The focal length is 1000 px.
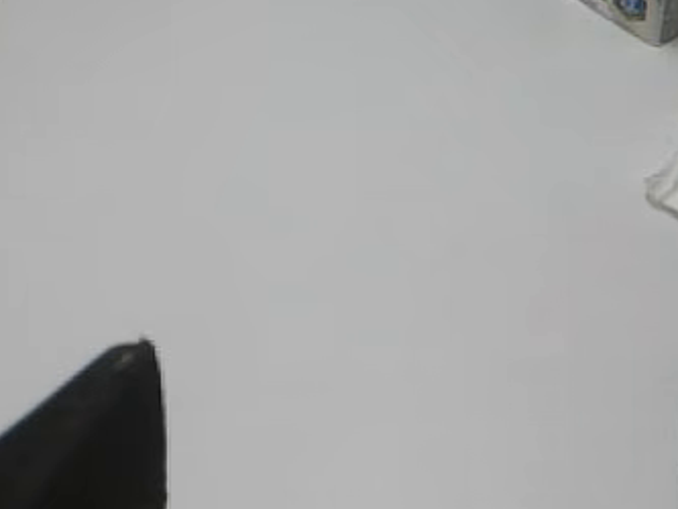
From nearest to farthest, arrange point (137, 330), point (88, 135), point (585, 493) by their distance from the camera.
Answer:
point (585, 493), point (137, 330), point (88, 135)

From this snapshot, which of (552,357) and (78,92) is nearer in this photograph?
(552,357)

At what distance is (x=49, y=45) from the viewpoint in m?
0.538

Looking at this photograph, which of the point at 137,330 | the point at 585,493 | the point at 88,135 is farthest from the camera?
the point at 88,135

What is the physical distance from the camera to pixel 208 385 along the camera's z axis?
0.400 meters

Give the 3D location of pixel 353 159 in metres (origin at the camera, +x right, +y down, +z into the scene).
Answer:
(0.007, -0.044, 0.468)

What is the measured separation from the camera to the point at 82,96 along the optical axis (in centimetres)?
51.2

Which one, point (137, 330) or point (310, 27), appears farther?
point (310, 27)

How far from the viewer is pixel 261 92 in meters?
0.502

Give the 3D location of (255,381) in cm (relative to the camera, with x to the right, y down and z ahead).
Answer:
(-3.2, 4.9, 39.9)

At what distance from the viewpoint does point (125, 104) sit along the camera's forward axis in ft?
1.657

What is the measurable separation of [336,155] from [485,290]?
0.343ft

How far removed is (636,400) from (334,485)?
0.377 feet

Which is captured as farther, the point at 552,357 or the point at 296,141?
the point at 296,141

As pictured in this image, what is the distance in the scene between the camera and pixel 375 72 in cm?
50.4

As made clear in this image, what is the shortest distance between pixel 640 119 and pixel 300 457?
0.225 meters

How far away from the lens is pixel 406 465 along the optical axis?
0.369 m

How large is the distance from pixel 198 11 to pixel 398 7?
0.110m

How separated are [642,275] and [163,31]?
28.7 cm

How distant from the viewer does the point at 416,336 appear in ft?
1.321

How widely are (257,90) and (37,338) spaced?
16.3cm

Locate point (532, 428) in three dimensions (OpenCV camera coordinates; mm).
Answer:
(71, 64, 372)

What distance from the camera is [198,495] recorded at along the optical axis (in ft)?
1.222
